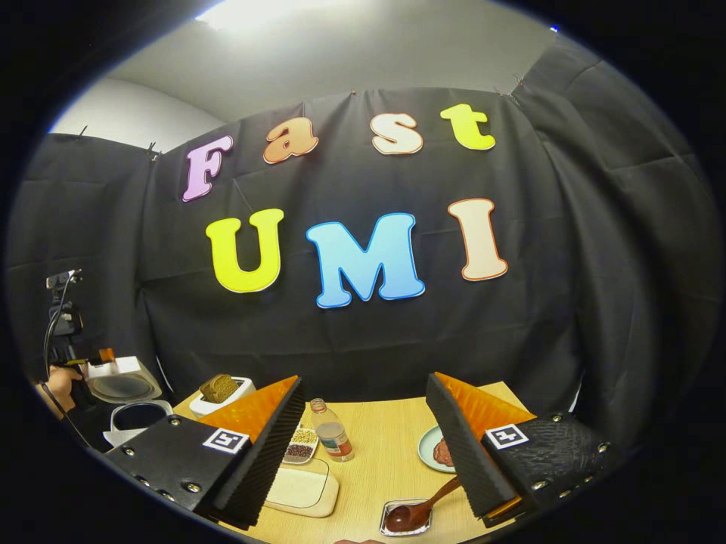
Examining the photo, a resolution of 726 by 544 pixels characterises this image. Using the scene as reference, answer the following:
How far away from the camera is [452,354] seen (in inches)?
27.41

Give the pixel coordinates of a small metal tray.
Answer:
(421, 526)

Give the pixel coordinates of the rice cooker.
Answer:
(131, 415)

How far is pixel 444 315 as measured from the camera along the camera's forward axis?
0.708 m

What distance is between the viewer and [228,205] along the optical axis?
2.539ft

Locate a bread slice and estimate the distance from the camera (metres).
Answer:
(219, 393), 0.441 metres

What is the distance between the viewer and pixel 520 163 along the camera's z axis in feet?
2.269

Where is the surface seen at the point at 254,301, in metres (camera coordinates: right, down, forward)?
(-0.364, 0.110, 0.758)

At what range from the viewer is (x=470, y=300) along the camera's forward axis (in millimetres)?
698

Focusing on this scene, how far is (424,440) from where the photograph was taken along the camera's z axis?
0.407 metres

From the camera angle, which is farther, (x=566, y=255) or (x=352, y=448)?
(x=566, y=255)

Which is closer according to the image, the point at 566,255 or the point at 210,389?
the point at 210,389

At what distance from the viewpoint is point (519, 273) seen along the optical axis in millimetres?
680

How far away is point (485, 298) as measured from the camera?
69.1 cm

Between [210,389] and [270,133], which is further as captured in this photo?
[270,133]

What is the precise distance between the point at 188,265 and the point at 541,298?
1.289 m

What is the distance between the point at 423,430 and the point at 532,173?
1009mm

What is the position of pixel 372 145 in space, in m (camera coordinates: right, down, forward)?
(0.033, -0.506, 0.753)

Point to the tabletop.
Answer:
[376,468]

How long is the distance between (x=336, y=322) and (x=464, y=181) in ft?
2.210

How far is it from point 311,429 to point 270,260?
0.595m
